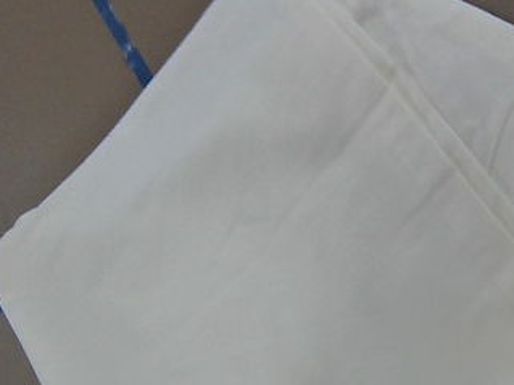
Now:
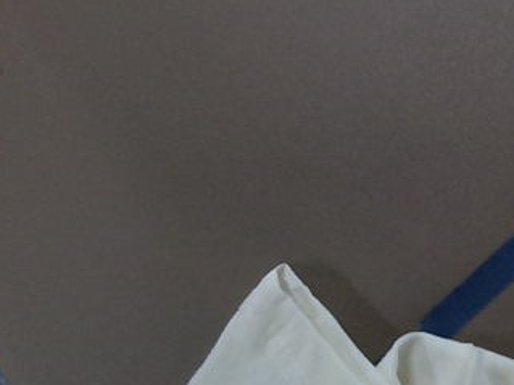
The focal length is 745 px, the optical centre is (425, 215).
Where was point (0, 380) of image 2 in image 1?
[110, 7]
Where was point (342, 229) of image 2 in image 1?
out of view
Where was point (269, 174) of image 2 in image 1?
out of view
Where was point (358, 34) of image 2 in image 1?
out of view
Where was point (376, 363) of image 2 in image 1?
out of view
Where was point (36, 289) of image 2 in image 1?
out of view
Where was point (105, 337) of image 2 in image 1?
out of view
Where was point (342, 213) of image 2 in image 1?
out of view
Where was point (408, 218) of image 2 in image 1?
out of view
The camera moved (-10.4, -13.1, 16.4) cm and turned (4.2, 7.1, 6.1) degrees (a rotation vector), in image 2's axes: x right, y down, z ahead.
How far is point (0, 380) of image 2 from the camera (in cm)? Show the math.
In image 1: (110, 7)
Lens distortion: small
With the camera's turn undone = (110, 7) rotated by (-4.2, -7.1, -6.1) degrees = (-18, 94)
Disparity in y = 94 - 380 = -286 px
Pixels from centre = 94 - 215 = -121 px
Depth = (focal length * move down - pixels from centre * move ahead) / disparity = (745 * (-13.1) - (-121) * 16.4) / (-286) = (-9759.5 - (-1984.4)) / (-286) = -7775.1 / (-286) = 27.2 cm
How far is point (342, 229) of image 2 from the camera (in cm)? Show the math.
In image 1: out of view, so can't triangulate
Depth by eye: about 23.6 cm
